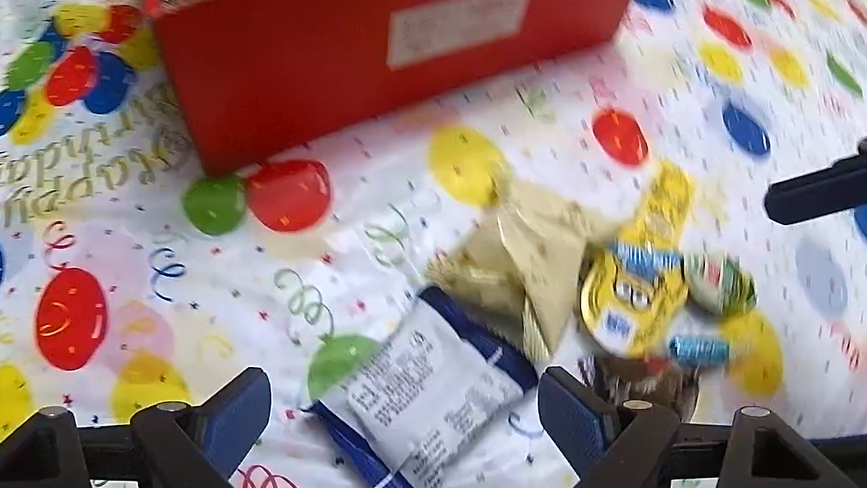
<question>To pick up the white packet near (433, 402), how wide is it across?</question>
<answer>About 2.1 inches</answer>
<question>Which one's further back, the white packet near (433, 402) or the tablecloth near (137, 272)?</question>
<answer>The tablecloth</answer>
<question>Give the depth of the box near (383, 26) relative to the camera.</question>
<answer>About 9.0 inches</answer>
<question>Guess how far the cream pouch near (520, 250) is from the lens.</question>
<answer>About 8.3 inches</answer>
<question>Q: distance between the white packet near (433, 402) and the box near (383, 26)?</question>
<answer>About 6.4 inches</answer>
